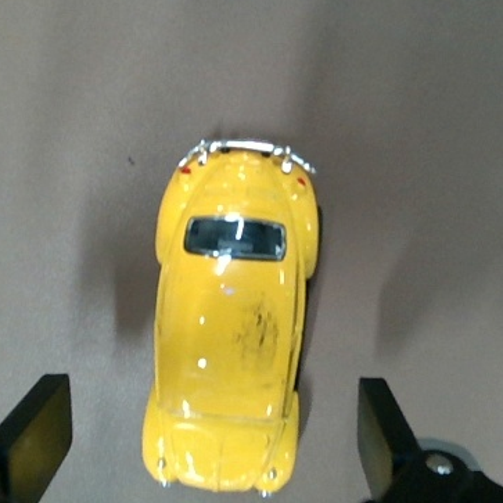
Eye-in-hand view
What's the fingertip-to-target distance if the target is the car near (230,341), in mm?
32 millimeters
